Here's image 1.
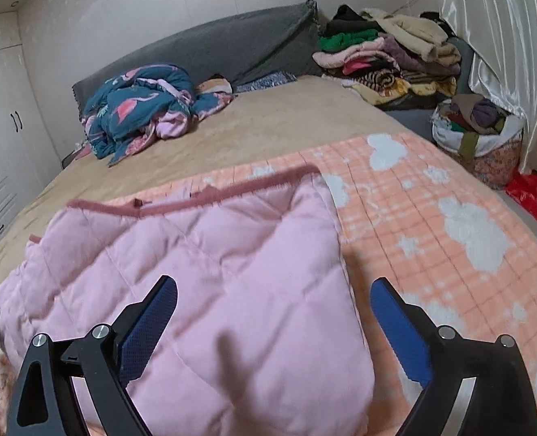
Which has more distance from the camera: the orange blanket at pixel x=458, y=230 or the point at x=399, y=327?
Of the point at x=399, y=327 and the orange blanket at pixel x=458, y=230, the camera is farther from the orange blanket at pixel x=458, y=230.
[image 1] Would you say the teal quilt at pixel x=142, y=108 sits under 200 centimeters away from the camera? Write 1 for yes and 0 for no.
1
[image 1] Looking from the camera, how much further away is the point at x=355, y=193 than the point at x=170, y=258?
Seen from the camera, the point at x=355, y=193 lies further off than the point at x=170, y=258 by about 19.4 centimeters.
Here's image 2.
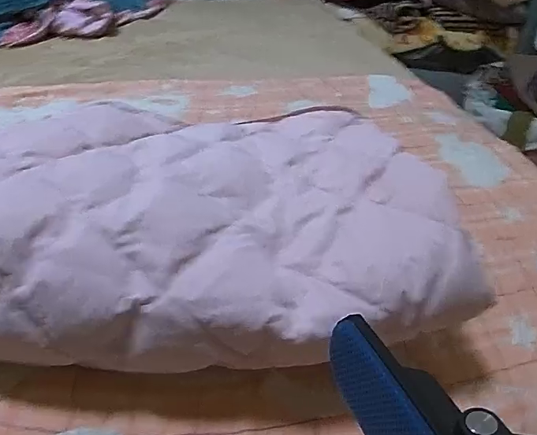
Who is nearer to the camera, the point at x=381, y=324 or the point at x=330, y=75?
Looking at the point at x=381, y=324 and the point at x=330, y=75, the camera sits closer to the point at x=381, y=324.
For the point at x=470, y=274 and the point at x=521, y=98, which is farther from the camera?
Between the point at x=470, y=274 and the point at x=521, y=98, the greater distance from the camera belongs to the point at x=521, y=98.
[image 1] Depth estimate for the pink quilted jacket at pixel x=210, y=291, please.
Looking through the camera, the pink quilted jacket at pixel x=210, y=291 is about 18.3 centimeters away.
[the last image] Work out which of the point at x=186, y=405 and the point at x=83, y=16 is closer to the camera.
Of the two, the point at x=186, y=405 and the point at x=83, y=16, the one nearest the camera is the point at x=186, y=405.
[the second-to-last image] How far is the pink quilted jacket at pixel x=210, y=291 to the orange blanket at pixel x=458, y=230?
A straight line from the pink quilted jacket at pixel x=210, y=291 to the orange blanket at pixel x=458, y=230 would be 32.8 centimeters long.
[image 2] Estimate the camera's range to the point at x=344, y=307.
The point at x=344, y=307 has a depth from the camera of 28.5 centimeters.
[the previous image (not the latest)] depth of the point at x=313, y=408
The point at x=313, y=408 lies at roughly 10.3 centimeters from the camera.
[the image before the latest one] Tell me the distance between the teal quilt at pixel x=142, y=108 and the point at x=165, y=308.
The direct distance between the teal quilt at pixel x=142, y=108 and the point at x=165, y=308 works out to 114.3 centimeters.
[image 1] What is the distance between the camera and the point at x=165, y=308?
The z-distance from the camera to the point at x=165, y=308 is 9.8 centimeters.
